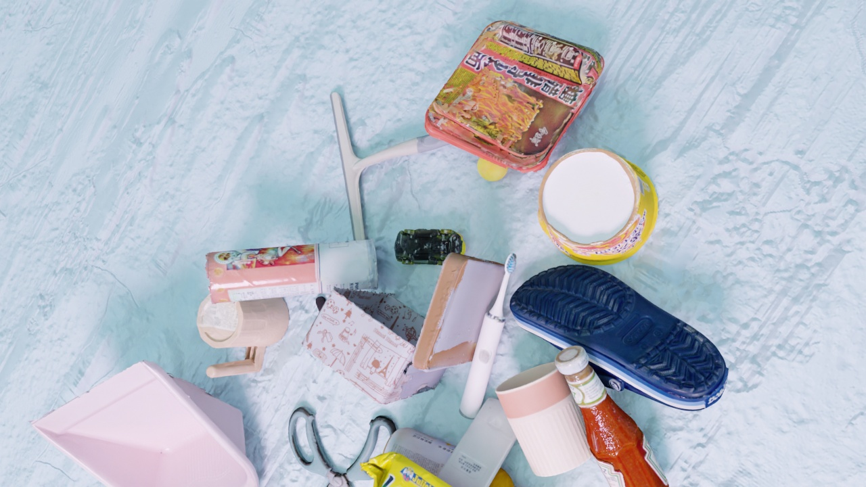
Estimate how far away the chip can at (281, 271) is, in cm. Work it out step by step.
Edges: (207, 278), (377, 264)
Physical size parallel to the image plane: about 22.5 cm
Size in pixels = sqrt((377 - 207)^2 + (278 - 264)^2) = 171 px
Focal length: about 620 px
Depth = focal length * physical size / size in pixels = 620 * 22.5 / 171 = 81.6 cm
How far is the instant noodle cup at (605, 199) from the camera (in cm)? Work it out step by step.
Edges: (538, 204), (658, 204)
Physical size parallel to the image plane: about 13.9 cm
Size in pixels = 658 - 538 = 120 px
Depth = focal length * physical size / size in pixels = 620 * 13.9 / 120 = 71.8 cm
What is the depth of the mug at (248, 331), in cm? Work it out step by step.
Edges: (196, 325), (288, 325)
Physical size parallel to the image plane: about 13.1 cm
Size in pixels = 288 - 196 = 92 px
Depth = focal length * physical size / size in pixels = 620 * 13.1 / 92 = 88.3 cm
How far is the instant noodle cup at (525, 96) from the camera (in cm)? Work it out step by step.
Edges: (547, 33), (485, 159)
Physical size parallel to the image plane: about 17.2 cm
Size in pixels = sqrt((547 - 485)^2 + (159 - 33)^2) = 140 px
Depth = focal length * physical size / size in pixels = 620 * 17.2 / 140 = 76.2 cm
